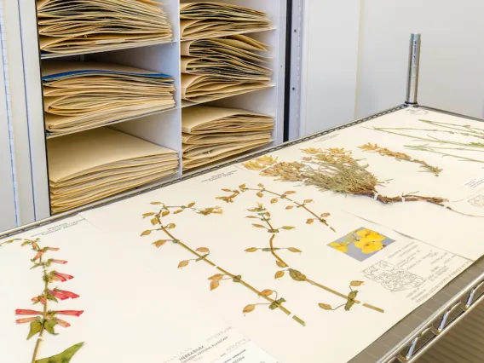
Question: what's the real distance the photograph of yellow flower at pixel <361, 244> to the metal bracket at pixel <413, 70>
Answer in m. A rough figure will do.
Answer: 0.7 metres

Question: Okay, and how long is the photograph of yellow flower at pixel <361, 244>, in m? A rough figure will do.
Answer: 0.1 metres

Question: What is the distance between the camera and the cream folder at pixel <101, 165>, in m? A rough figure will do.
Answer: 1.9 metres

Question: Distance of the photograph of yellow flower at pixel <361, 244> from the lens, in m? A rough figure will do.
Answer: 1.3 metres

